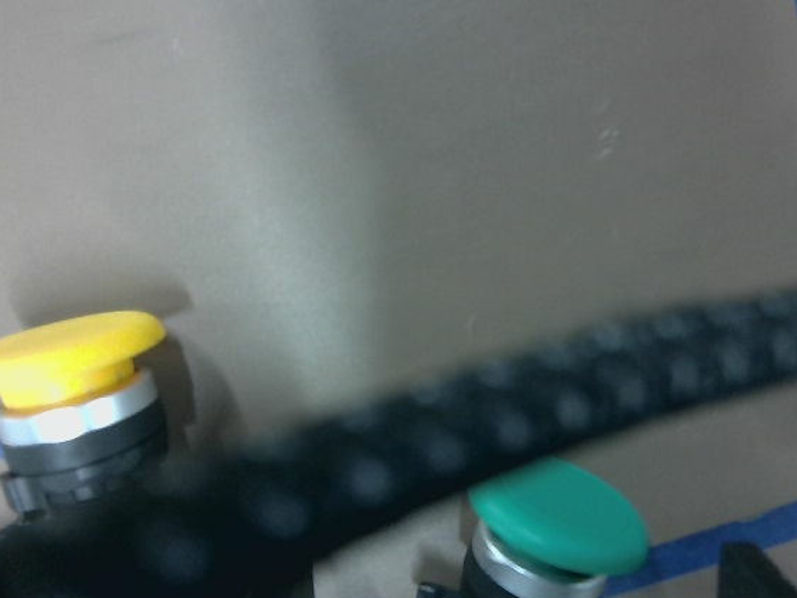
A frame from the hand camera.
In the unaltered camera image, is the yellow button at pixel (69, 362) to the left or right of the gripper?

left

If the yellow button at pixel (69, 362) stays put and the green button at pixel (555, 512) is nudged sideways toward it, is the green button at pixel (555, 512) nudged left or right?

left

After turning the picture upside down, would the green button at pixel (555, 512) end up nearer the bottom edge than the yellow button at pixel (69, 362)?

no

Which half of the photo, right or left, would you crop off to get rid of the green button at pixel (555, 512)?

right

